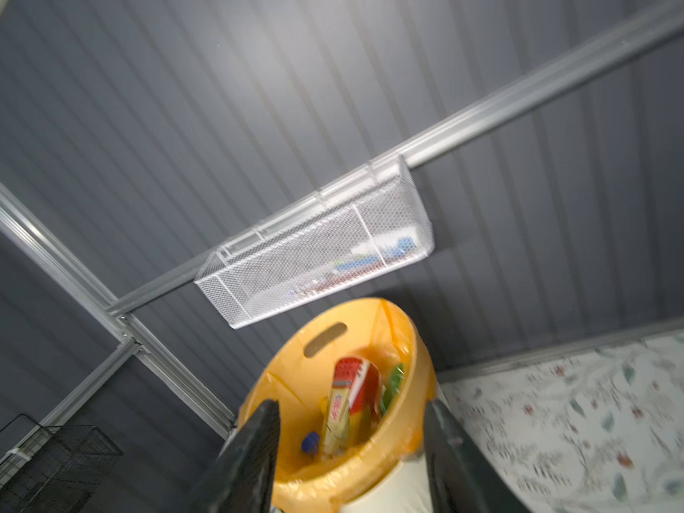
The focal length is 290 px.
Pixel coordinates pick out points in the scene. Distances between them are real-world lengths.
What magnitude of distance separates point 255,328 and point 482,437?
0.528 meters

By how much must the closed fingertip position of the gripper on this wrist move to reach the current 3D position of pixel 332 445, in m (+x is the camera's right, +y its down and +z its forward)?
(-0.015, 0.190, 0.298)

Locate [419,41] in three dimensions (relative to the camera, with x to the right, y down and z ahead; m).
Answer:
(0.104, -0.267, 0.371)

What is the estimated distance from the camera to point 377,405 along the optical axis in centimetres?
43.9

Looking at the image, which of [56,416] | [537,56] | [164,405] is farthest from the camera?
[164,405]

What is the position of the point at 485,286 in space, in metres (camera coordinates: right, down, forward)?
(0.274, 0.053, 0.538)

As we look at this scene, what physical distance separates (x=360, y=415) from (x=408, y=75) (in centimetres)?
45.5

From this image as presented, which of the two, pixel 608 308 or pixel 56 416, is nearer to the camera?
pixel 608 308

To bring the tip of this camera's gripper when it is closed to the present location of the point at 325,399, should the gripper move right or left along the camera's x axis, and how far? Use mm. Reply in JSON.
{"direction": "left", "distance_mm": 31}

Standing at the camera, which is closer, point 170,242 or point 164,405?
point 170,242

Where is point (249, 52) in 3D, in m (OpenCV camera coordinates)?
(-0.134, -0.278, 0.417)

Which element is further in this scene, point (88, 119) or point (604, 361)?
point (88, 119)

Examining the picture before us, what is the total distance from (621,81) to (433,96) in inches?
9.19

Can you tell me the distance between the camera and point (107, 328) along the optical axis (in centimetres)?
76.1

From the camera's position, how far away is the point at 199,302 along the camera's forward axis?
2.337 feet

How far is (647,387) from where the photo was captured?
0.428m

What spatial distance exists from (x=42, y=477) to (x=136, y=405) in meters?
0.192

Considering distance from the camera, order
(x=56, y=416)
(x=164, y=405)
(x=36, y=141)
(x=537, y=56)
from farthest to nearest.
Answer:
(x=164, y=405) → (x=56, y=416) → (x=36, y=141) → (x=537, y=56)

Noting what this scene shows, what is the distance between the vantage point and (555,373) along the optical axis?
51.2 centimetres

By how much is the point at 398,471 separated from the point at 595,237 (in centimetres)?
45.4

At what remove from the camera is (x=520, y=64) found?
0.361 metres

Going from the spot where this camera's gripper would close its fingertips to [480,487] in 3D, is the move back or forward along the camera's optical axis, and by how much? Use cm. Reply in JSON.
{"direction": "back", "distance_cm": 3.5}

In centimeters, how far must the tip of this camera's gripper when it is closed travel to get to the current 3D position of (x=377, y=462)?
23.1

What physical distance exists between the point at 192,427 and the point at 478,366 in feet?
2.652

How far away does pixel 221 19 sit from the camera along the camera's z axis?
15.80 inches

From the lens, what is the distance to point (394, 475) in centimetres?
29.7

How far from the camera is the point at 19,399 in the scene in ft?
1.965
